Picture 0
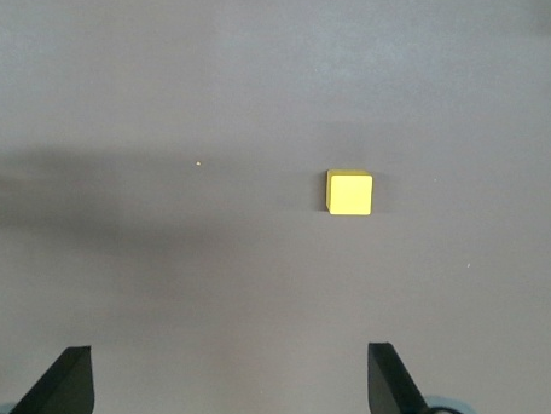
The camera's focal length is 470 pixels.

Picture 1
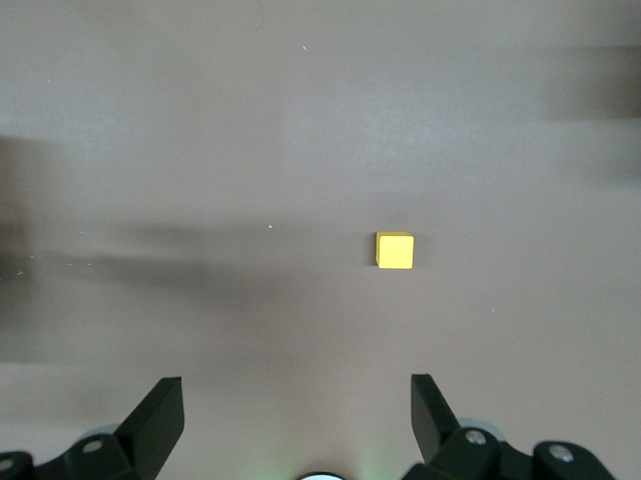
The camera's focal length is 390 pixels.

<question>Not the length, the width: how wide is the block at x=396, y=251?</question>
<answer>roughly 5.6 cm</answer>
